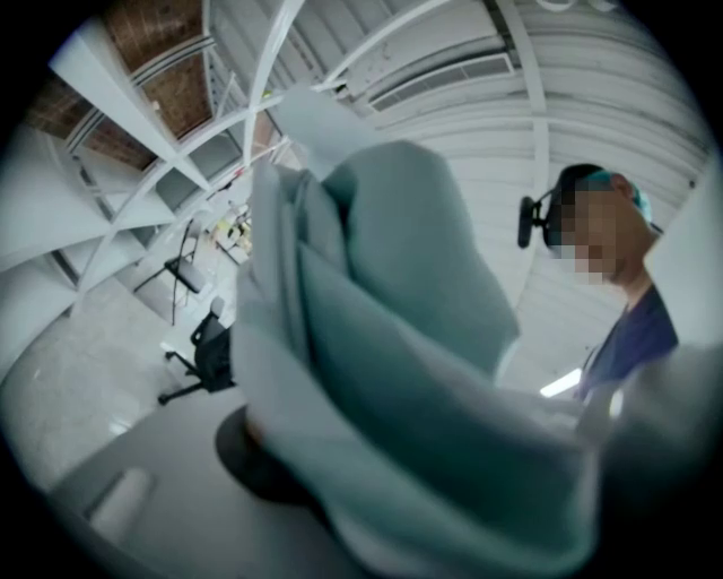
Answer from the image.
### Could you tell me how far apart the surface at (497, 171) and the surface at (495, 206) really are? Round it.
My estimate is 0.3 m.

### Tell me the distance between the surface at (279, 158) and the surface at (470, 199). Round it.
About 3.9 m, straight-line.

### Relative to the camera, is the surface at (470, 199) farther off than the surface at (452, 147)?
Yes

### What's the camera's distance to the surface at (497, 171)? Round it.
Depth: 1.0 m.

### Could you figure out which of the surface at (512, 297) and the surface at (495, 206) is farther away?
The surface at (512, 297), by depth.

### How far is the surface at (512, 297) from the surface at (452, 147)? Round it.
Around 1.8 m, point to point.

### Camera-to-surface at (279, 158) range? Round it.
I'd say 3.0 m.

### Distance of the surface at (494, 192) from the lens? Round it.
About 1.2 m.

